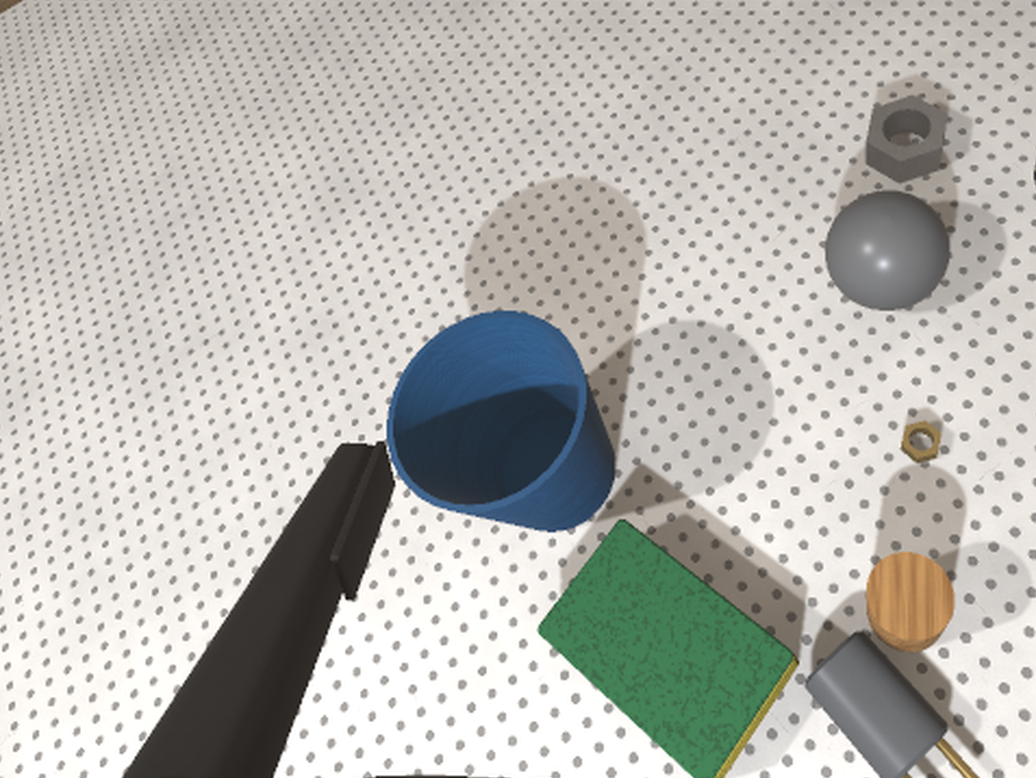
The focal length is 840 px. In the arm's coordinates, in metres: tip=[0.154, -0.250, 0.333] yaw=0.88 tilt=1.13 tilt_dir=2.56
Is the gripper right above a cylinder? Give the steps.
Cylinder: at (908, 600)
Going straight down, the gripper lands at: (815, 646)
Error right in the picture ≈ 0.038 m
Error up in the picture ≈ 0.012 m
Picture right, in the arm's axes = (cos(yaw), sin(yaw)) = (cos(0.88), sin(0.88)) = (0.637, 0.771)
Picture up, in the arm's axes = (-sin(yaw), cos(yaw)) = (-0.771, 0.637)
Move = error right × picture right + error up × picture up = 0.038 × (0.637, 0.771) + 0.012 × (-0.771, 0.637) = (0.015, 0.037) m
Target = tip + move = (0.154, -0.250) + (0.015, 0.037) = (0.169, -0.213) m
Length of the move = √(0.015² + 0.037²) = 0.040 m
Lined up (within 0.02 m)? 0.040 ≥ 0.02, so no
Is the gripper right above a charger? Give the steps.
Charger: at (880, 713)
Going straight down, the gripper lands at: (815, 646)
Error right in the picture ≈ 0.024 m
Error up in the picture ≈ -0.026 m
Picture right, in the arm's axes = (cos(yaw), sin(yaw)) = (cos(0.88), sin(0.88)) = (0.637, 0.771)
Picture up, in the arm's axes = (-sin(yaw), cos(yaw)) = (-0.771, 0.637)
Move = error right × picture right + error up × picture up = 0.024 × (0.637, 0.771) + (-0.026) × (-0.771, 0.637) = (0.035, 0.002) m
Target = tip + move = (0.154, -0.250) + (0.035, 0.002) = (0.189, -0.248) m
Length of the move = √(0.035² + 0.002²) = 0.035 m
Lined up (within 0.02 m)? 0.035 ≥ 0.02, so no
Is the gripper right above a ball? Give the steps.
Ball: at (887, 251)
Going straight down, the gripper lands at: (815, 646)
Error right in the picture ≈ 0.044 m
Error up in the picture ≈ 0.161 m
Picture right, in the arm's axes = (cos(yaw), sin(yaw)) = (cos(0.88), sin(0.88)) = (0.637, 0.771)
Picture up, in the arm's axes = (-sin(yaw), cos(yaw)) = (-0.771, 0.637)
Move = error right × picture right + error up × picture up = 0.044 × (0.637, 0.771) + 0.161 × (-0.771, 0.637) = (-0.096, 0.136) m
Target = tip + move = (0.154, -0.250) + (-0.096, 0.136) = (0.058, -0.114) m
Length of the move = √((-0.096)² + 0.136²) = 0.166 m
Lined up (within 0.02 m)? 0.166 ≥ 0.02, so no
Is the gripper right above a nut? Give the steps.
Nut: at (921, 431)
Going straight down, the gripper lands at: (815, 646)
Error right in the picture ≈ 0.053 m
Error up in the picture ≈ 0.092 m
Picture right, in the arm's axes = (cos(yaw), sin(yaw)) = (cos(0.88), sin(0.88)) = (0.637, 0.771)
Picture up, in the arm's axes = (-sin(yaw), cos(yaw)) = (-0.771, 0.637)
Move = error right × picture right + error up × picture up = 0.053 × (0.637, 0.771) + 0.092 × (-0.771, 0.637) = (-0.037, 0.099) m
Target = tip + move = (0.154, -0.250) + (-0.037, 0.099) = (0.117, -0.151) m
Length of the move = √((-0.037)² + 0.099²) = 0.106 m
Lined up (within 0.02 m)? 0.106 ≥ 0.02, so no
